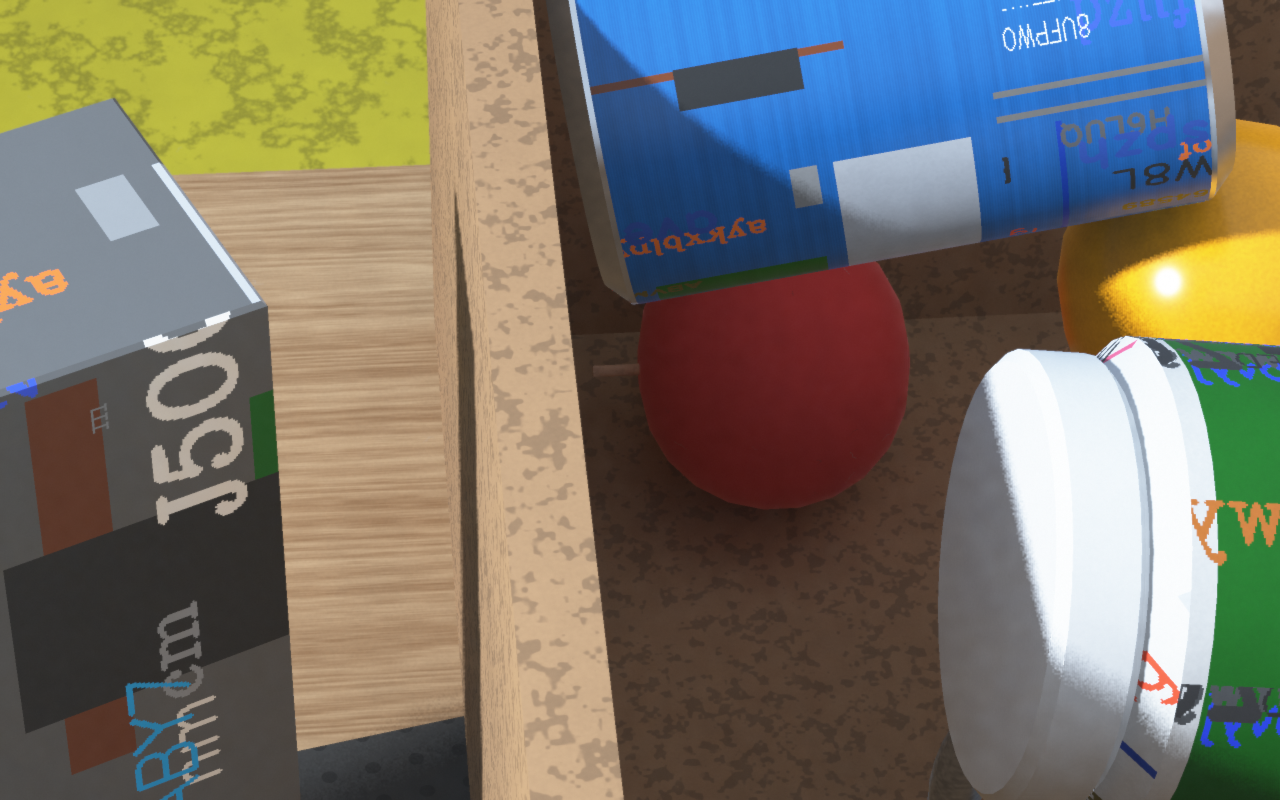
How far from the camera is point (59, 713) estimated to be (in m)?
0.627

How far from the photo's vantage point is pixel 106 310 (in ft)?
1.939

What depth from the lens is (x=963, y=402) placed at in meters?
0.870

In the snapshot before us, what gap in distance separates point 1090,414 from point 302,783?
249mm

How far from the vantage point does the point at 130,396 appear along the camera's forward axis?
591 millimetres

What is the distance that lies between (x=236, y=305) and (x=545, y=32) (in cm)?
24.5

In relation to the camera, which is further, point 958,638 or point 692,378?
point 692,378

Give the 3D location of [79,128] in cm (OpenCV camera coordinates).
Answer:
(-9.2, -4.5, 62.4)

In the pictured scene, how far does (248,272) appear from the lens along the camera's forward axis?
35.60 inches

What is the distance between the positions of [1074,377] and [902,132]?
2.15 inches

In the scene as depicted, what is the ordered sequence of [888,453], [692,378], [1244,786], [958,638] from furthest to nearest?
[888,453] → [692,378] → [958,638] → [1244,786]

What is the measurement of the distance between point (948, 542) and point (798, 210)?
2.47 inches

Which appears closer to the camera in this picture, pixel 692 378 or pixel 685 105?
pixel 685 105

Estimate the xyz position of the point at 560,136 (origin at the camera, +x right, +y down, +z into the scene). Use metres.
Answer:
(-0.018, -0.059, 0.845)

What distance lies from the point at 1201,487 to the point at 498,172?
11.9cm

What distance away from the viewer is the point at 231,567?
24.65 inches

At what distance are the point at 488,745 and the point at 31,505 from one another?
0.098m

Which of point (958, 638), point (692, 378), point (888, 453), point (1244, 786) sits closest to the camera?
point (1244, 786)

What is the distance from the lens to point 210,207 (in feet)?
3.025

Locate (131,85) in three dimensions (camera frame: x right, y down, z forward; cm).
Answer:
(-32.3, -20.0, 241.0)

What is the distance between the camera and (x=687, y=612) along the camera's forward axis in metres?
0.819

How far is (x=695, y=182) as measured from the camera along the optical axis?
630mm
